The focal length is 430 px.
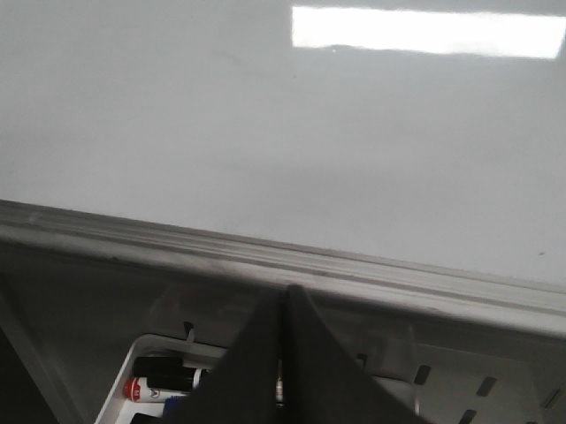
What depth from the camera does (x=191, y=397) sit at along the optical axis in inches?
2.65

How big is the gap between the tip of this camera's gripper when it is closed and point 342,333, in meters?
0.125

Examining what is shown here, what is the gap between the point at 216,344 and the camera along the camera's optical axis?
325 millimetres

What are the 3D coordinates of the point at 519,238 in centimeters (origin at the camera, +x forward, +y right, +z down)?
(18.9, 10.1, 1.6)

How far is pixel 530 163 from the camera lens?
0.625ft

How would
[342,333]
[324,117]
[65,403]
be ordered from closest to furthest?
[324,117], [342,333], [65,403]

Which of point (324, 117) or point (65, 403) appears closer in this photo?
point (324, 117)

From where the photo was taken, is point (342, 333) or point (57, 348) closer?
point (342, 333)

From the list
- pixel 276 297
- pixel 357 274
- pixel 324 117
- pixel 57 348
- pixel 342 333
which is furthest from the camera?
pixel 57 348

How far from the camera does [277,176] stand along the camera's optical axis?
204 mm

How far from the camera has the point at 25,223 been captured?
0.203 meters

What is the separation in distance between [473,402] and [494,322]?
0.576ft

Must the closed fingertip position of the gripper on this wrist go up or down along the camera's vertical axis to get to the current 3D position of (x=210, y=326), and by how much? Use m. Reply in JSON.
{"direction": "down", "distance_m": 0.057}

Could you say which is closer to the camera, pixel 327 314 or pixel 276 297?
pixel 276 297

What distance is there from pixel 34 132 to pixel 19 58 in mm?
39

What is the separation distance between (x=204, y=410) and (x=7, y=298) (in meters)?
0.328

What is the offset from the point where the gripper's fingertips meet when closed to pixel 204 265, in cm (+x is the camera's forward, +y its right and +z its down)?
(6.9, -3.6, -0.5)

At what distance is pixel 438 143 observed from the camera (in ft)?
0.641

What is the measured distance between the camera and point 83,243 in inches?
7.68

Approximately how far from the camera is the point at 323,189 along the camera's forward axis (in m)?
0.201

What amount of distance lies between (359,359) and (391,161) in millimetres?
148

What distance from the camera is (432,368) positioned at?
0.955 ft

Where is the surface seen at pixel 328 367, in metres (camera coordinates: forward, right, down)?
(0.076, 0.007, 0.029)

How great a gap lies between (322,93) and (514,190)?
0.095 m

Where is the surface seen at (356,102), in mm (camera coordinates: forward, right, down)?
(201, 32, -46)

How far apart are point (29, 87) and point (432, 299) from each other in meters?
0.216

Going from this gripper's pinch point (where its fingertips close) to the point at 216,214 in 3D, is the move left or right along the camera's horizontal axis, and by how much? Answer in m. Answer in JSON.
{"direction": "left", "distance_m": 0.034}
